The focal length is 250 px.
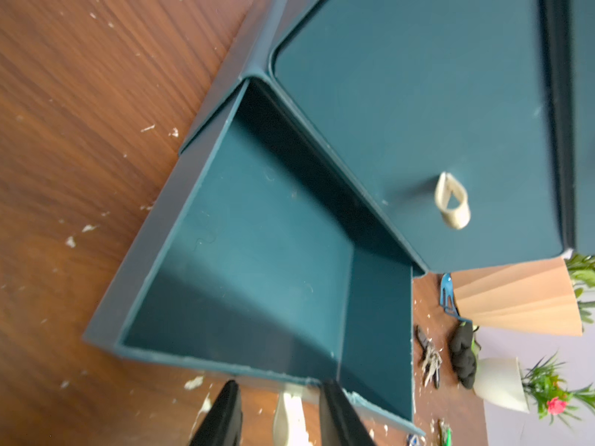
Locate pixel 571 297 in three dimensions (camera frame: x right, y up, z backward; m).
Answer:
(0.469, -0.119, -0.460)

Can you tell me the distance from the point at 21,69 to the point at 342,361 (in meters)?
0.254

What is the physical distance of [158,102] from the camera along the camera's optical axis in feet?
0.477

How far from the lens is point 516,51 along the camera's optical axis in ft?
0.285

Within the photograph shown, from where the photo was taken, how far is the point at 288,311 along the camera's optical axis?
17.5 cm

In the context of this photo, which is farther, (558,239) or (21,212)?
(558,239)

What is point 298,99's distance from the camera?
0.106m

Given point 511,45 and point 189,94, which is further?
point 189,94

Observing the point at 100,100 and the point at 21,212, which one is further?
the point at 100,100

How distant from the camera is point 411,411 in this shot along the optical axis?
174mm

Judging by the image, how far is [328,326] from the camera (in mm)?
207

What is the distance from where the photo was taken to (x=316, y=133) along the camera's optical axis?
117 mm

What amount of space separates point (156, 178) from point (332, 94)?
0.098 meters

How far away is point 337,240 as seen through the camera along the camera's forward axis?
238 millimetres

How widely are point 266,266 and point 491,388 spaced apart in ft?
2.056

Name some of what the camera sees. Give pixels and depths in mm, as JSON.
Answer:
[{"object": "drawer", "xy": [268, 251], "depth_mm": 173}]

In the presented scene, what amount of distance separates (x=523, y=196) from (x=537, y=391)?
1.984 feet

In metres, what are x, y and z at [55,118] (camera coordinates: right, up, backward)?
(-0.106, 0.043, -0.105)
